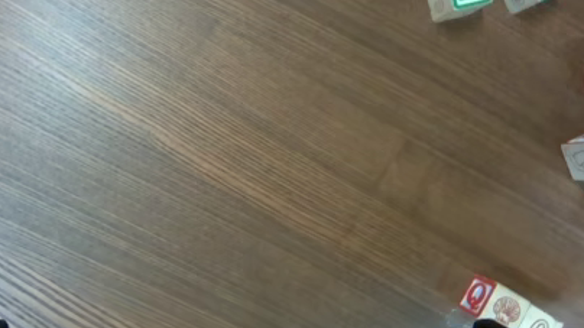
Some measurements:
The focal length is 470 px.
Measured from the camera, the spot at column 106, row 29 is 32.2 centimetres away.
The image puts the spot at column 100, row 88 at a depth of 32.1 centimetres.
The spot at column 346, row 198 sits 35.5 centimetres from the camera.
In camera coordinates, the spot at column 276, row 32 has a depth of 34.5 centimetres.
From the lens, the spot at column 132, row 187 is about 32.5 centimetres away.
In camera coordinates, the spot at column 454, row 161 has a depth of 37.1 centimetres.
The camera sees the spot at column 153, row 103 at a depth of 32.8 centimetres.
